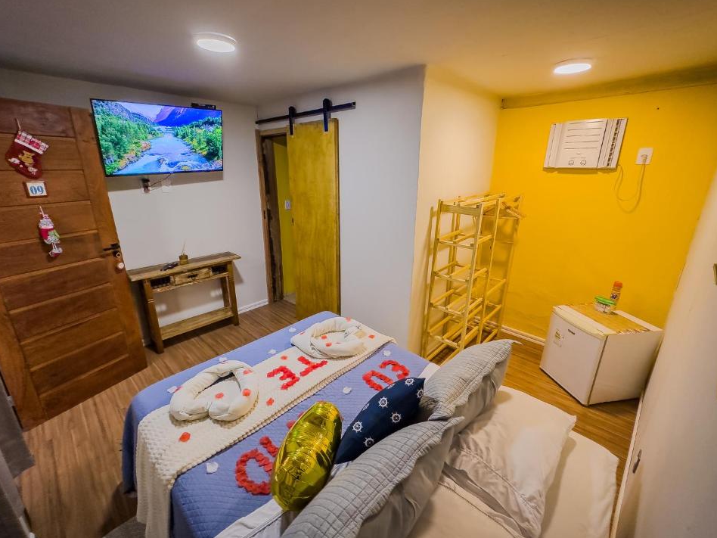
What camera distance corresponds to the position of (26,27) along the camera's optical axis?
4.54ft

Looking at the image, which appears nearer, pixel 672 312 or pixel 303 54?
pixel 303 54

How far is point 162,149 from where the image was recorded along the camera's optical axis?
2599mm

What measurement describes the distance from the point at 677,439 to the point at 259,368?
67.4 inches

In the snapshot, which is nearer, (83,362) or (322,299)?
(83,362)

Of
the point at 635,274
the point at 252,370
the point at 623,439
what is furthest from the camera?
the point at 635,274

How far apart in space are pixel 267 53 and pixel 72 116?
1477mm

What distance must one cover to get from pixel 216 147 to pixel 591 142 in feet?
11.1

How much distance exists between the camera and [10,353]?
1.95 m

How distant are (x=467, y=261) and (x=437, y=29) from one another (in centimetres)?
206

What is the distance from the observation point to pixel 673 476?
2.84 ft

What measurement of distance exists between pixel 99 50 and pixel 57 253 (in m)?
1.36

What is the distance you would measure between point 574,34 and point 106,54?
2.60 meters

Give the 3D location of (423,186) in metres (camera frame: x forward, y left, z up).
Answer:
(2.26, -0.50, 0.63)

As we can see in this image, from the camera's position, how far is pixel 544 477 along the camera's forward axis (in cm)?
105

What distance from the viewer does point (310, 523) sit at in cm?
76

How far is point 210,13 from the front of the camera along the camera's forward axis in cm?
126

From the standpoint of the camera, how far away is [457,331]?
110 inches

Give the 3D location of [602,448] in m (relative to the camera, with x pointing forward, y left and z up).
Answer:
(1.34, -1.07, -0.79)

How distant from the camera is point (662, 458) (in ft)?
3.36

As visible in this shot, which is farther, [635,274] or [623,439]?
[635,274]

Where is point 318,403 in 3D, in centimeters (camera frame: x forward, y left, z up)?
(126, 17, -56)

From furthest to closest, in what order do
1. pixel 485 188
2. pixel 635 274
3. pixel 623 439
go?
pixel 485 188
pixel 635 274
pixel 623 439
